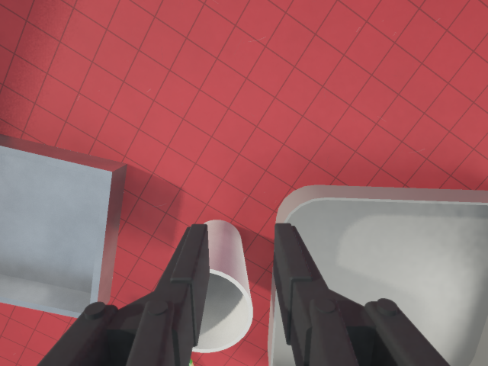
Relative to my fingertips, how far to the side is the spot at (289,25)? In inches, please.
1.6 inches to the right
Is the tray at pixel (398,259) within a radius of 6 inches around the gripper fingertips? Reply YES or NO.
NO
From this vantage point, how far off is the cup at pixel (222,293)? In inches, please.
~10.2 inches
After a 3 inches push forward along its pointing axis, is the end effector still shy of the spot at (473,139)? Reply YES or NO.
YES
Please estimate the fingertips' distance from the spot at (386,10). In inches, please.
~9.5 inches
